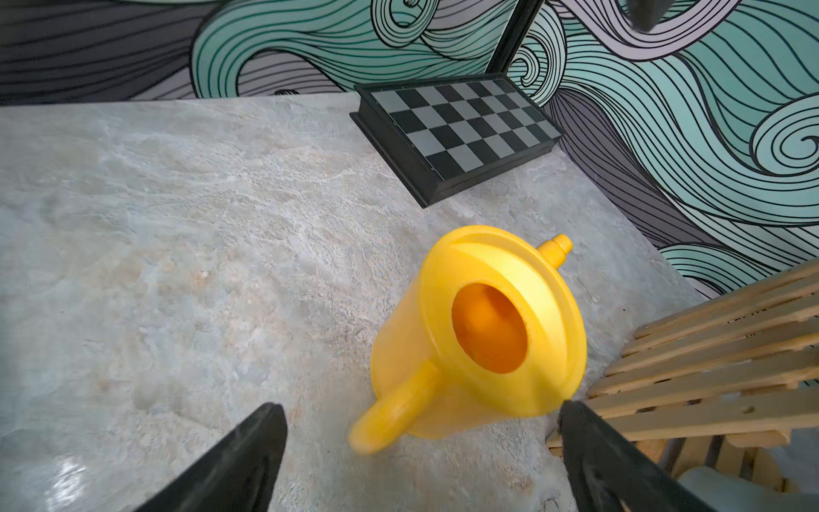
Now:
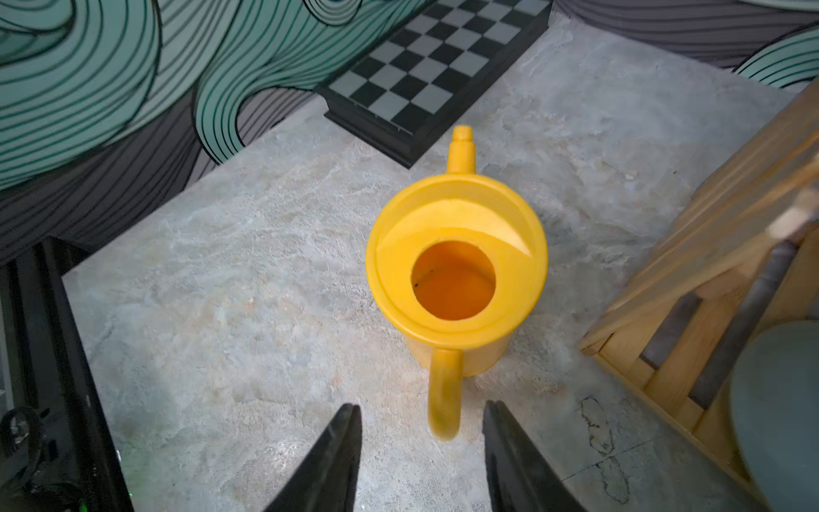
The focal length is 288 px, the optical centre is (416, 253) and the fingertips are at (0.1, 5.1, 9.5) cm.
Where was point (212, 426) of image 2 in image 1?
[81, 438]
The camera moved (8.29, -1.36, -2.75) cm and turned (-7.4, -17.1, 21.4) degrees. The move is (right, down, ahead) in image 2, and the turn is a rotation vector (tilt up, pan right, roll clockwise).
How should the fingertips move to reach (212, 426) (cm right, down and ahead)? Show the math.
In image 1: (81, 438)
Lens distortion: small
With the camera's turn undone = (81, 438) rotated by (7.4, 17.1, -21.4) degrees = (304, 425)
Disparity in x = 304 − 212 = 92 px
Pixels from centre = 304 − 416 = -112 px
Depth = (focal length × move right − pixels from centre × move ahead) ÷ disparity = (288 × 8.29 − (-112) × (-2.75)) ÷ 92 = (2387.52 − 308) ÷ 92 = 2079.52 ÷ 92 = 22.6 cm
Right of the camera ≈ -16.1 cm
Down from the camera ≈ 12.7 cm
Offset = (right, down, depth) − fingertips = (-16.1, 12.7, 22.6) − (0.1, 5.1, 9.5) = (-16.2, 7.6, 13.1) cm
Between the fingers? no
